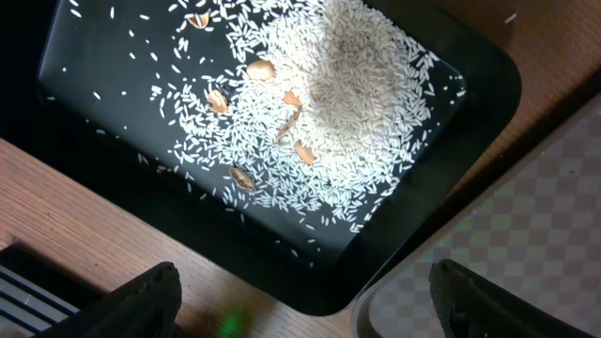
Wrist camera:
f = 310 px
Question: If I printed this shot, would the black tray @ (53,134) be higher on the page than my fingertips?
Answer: yes

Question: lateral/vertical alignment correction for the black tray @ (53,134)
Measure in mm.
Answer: 164 mm left, 5 mm up

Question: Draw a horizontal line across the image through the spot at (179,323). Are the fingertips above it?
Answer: yes

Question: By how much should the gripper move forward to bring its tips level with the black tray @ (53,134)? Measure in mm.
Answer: 118 mm

